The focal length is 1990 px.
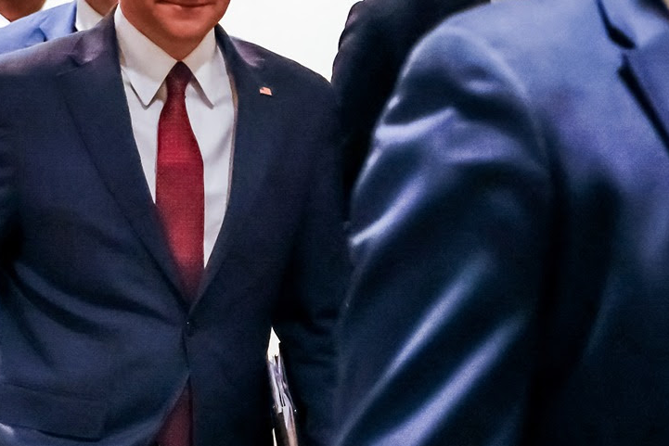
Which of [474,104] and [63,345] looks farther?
[63,345]

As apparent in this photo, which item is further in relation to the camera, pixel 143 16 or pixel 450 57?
pixel 143 16

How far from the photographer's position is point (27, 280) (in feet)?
11.0

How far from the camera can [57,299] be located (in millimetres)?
3297

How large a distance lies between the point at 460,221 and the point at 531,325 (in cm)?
10

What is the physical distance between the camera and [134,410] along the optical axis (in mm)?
3271

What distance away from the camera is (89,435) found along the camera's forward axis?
3.28 meters

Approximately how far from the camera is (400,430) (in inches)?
60.7

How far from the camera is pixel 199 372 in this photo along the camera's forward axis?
3.29m

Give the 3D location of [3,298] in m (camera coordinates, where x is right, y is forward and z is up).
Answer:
(-0.57, 3.43, -0.13)

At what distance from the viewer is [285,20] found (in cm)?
974

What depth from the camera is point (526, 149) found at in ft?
5.00

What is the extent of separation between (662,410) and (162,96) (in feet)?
6.54

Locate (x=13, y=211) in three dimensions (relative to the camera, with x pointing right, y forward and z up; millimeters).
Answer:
(-538, 3318, 19)

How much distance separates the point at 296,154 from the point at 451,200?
1907 mm

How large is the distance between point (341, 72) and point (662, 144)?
229 cm

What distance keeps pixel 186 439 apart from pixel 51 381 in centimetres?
25

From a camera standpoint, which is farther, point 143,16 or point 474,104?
point 143,16

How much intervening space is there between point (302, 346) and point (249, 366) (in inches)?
5.5

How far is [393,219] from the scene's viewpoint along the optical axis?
5.10ft

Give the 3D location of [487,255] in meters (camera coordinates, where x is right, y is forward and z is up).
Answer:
(0.12, 1.52, -0.02)
